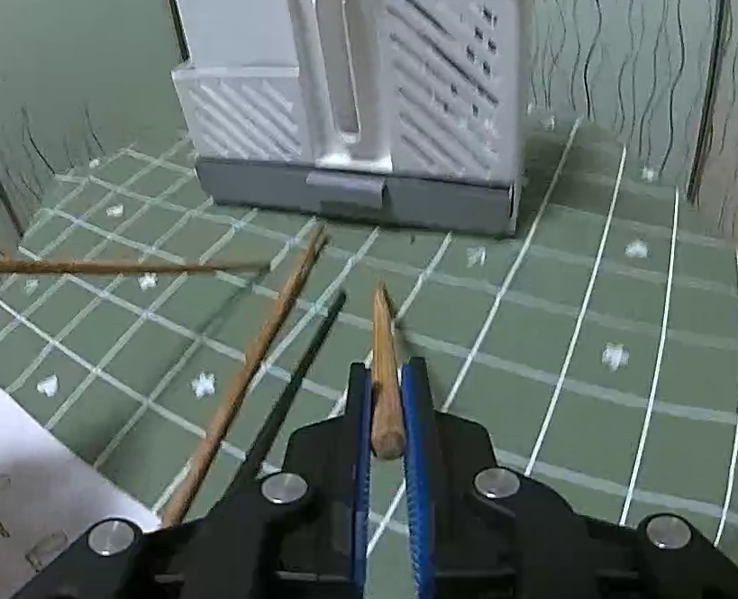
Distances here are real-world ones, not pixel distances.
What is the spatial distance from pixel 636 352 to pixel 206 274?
0.876 ft

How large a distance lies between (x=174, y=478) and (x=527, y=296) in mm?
215

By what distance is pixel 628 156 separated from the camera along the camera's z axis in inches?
16.35

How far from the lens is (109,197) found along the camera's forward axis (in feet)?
1.455

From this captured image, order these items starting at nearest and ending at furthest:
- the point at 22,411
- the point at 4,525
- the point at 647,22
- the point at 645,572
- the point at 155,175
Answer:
the point at 645,572, the point at 4,525, the point at 22,411, the point at 155,175, the point at 647,22

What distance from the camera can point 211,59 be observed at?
1.163ft

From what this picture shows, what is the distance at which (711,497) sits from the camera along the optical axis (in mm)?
205

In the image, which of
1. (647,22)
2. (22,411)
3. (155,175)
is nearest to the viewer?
(22,411)

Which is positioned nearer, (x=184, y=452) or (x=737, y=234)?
(x=184, y=452)

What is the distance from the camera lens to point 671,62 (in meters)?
0.552

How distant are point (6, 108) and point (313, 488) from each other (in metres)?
0.864

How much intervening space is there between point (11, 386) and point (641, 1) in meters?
0.717

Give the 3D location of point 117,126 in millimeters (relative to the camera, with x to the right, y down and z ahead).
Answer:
(-452, -300, 884)

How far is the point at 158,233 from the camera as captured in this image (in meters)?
0.398

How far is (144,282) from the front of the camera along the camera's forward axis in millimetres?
357

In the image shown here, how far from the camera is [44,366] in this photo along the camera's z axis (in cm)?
31.0

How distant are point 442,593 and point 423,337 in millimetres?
230

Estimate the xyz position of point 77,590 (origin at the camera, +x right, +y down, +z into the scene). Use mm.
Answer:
(-38, 39, 58)

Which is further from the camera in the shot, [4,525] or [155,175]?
[155,175]

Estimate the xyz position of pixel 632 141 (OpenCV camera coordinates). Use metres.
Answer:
(0.347, -0.202, 0.650)

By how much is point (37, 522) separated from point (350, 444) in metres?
0.230

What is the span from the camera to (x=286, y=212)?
15.72 inches

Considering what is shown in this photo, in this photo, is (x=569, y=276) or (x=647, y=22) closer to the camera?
(x=569, y=276)
